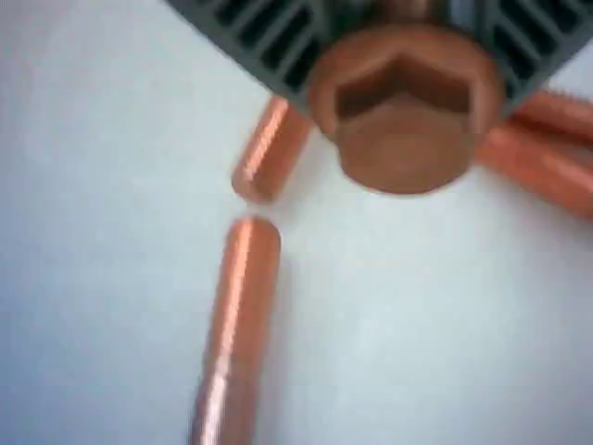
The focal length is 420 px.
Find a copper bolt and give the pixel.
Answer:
[405, 109]

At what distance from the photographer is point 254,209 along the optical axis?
0.176 m
